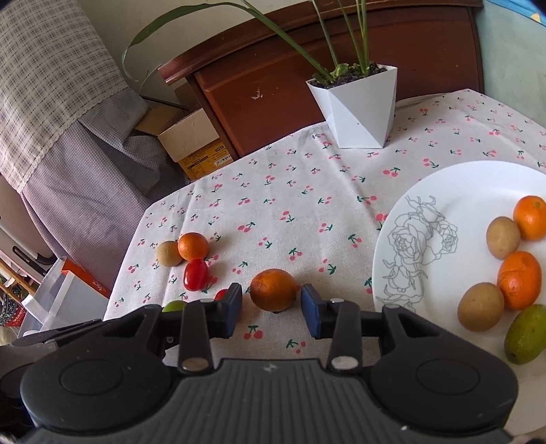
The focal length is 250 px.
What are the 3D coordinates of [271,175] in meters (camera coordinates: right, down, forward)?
(0.003, -0.066, 0.304)

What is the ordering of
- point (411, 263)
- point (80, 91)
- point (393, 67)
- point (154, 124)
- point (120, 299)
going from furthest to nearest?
point (154, 124)
point (80, 91)
point (120, 299)
point (393, 67)
point (411, 263)

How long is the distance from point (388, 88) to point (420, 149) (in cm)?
7.3

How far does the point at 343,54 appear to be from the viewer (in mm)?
259

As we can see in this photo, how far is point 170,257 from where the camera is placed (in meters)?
0.239

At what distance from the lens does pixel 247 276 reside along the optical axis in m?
0.206

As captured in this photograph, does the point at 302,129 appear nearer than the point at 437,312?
No

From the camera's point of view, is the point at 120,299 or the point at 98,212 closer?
the point at 120,299

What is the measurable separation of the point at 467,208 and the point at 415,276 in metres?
0.077

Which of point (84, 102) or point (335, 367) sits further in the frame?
point (84, 102)

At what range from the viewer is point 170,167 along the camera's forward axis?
509 mm

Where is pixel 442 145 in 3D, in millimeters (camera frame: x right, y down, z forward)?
(186, -90, 216)

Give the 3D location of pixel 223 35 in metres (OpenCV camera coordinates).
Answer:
(-0.054, -0.225, 0.229)

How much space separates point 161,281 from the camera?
0.241 metres

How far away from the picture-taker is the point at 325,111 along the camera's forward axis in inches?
10.50

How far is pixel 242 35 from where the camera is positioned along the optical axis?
23.1 centimetres

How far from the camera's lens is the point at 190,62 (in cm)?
25.1

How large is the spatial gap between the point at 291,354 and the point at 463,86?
0.452 metres

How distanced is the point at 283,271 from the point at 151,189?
425mm

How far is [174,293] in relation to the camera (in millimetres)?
223

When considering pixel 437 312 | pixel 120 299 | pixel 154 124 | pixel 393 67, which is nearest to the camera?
pixel 437 312

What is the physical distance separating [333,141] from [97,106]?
444 mm

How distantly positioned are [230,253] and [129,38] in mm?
744
